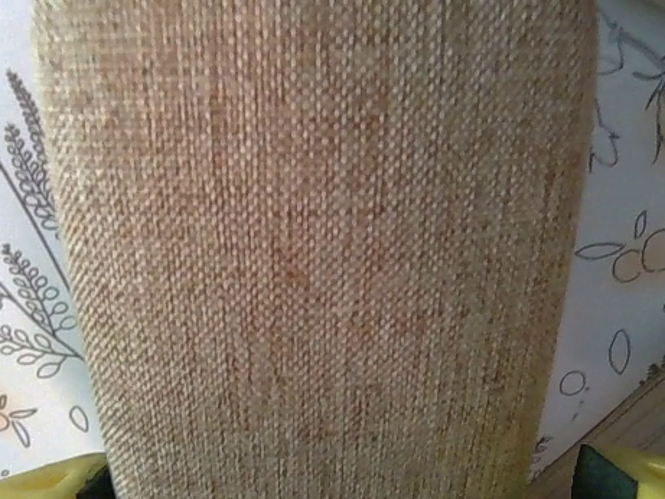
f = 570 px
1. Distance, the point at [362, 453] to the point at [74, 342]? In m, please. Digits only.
0.058
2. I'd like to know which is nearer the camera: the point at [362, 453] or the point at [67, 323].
point at [362, 453]
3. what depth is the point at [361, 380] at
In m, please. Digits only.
0.066
